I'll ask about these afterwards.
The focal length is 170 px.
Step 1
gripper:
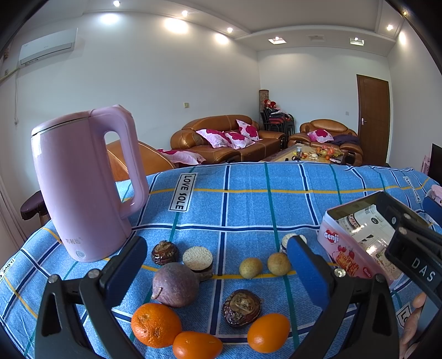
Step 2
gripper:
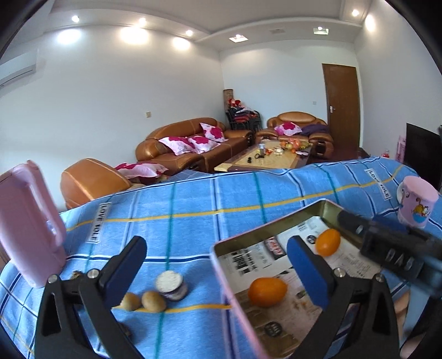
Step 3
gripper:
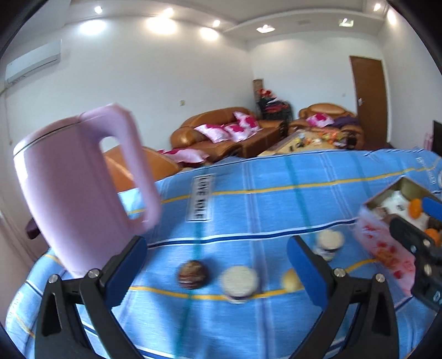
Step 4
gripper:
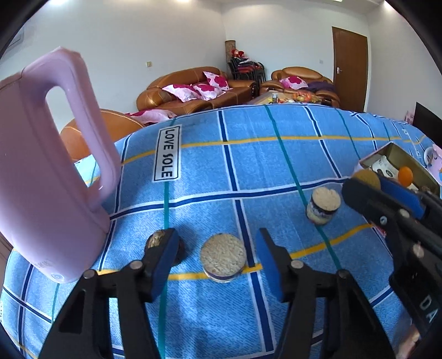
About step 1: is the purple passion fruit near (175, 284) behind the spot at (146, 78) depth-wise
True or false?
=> false
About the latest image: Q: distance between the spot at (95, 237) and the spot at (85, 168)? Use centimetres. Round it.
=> They're about 18 cm apart.
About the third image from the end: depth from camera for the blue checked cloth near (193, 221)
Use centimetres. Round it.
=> About 27 cm from the camera.
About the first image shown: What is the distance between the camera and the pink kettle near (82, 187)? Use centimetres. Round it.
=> 17 cm from the camera.
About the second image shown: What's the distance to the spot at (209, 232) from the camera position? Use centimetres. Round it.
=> It's 26 cm away.
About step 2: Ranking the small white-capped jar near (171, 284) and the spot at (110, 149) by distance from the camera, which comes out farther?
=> The spot at (110, 149) is further away.
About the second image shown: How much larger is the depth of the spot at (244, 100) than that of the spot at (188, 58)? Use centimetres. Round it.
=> The spot at (244, 100) is 110 cm farther back.
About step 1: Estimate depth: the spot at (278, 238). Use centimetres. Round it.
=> It's about 23 cm away.
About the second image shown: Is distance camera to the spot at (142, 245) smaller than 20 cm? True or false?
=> true
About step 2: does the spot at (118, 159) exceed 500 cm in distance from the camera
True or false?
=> false
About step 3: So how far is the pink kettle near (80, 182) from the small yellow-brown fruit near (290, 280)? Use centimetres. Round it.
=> Roughly 24 cm in a straight line.
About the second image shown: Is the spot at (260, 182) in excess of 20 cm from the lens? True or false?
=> true
